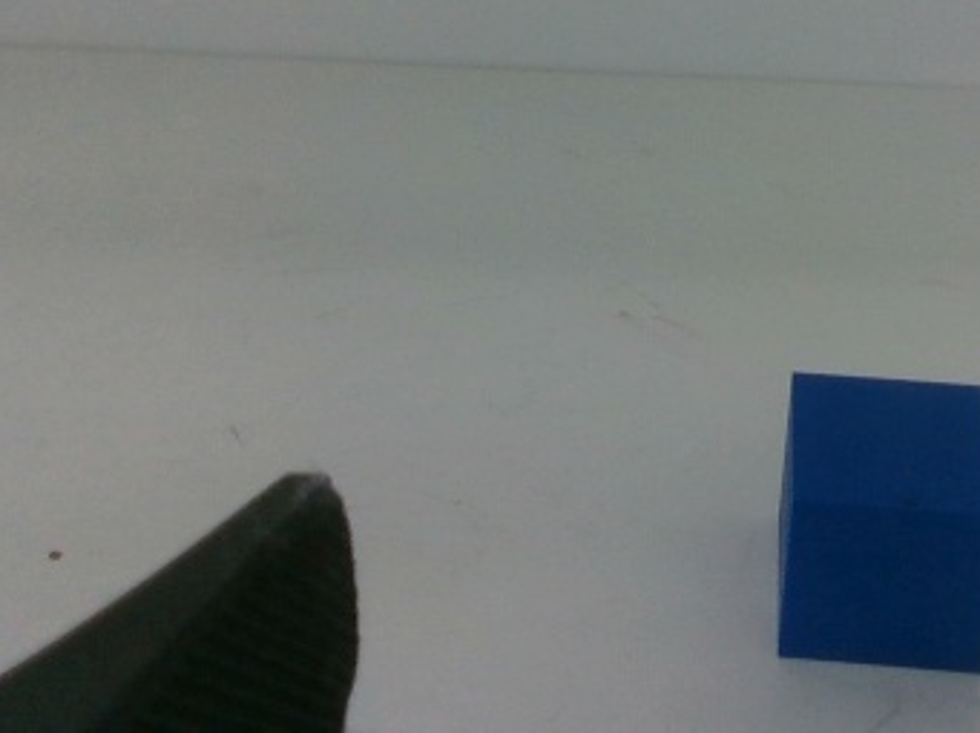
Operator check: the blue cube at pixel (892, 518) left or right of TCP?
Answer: Right
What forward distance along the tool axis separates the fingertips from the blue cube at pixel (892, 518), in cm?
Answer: 14.6 cm
